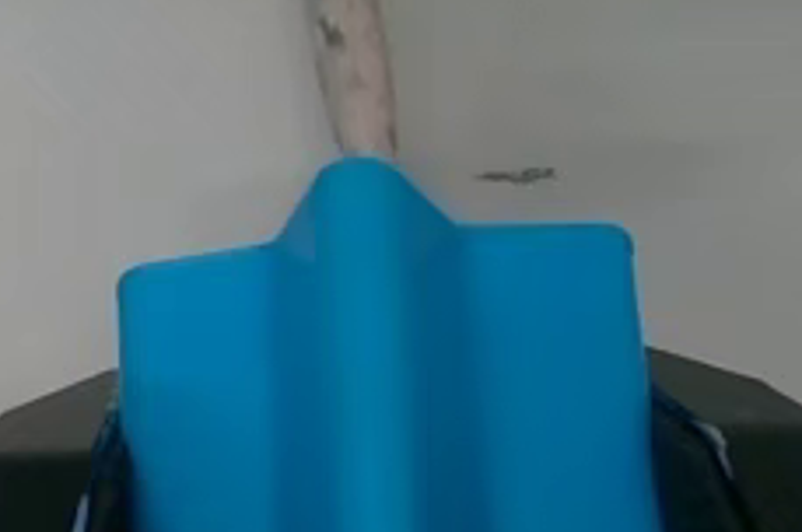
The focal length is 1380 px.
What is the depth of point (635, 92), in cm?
11.2
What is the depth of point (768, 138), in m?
0.11
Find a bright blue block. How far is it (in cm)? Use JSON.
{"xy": [383, 407], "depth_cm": 7.2}
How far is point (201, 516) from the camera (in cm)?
7.7
